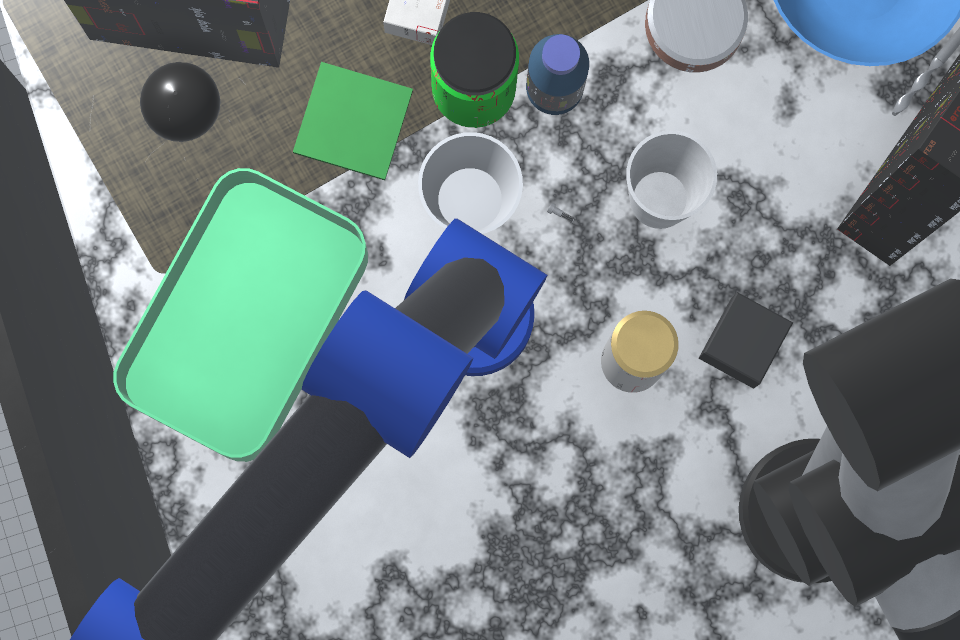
How far is the can at (639, 351) located from the bottle at (557, 74), in centimetres? Roughly is fine. Write numbers in words.
=> twenty-four centimetres
Give me the range from the camera to pixel (731, 16). (in centimetres) Roughly is fine. Write numbers in words.
=> one hundred eighty-seven centimetres
Of pixel (447, 498) and pixel (299, 497), which has the smaller depth?
=> pixel (299, 497)
Tell me if pixel (403, 366) is farther away than the bottle at (557, 74). Return a boolean.
=> false
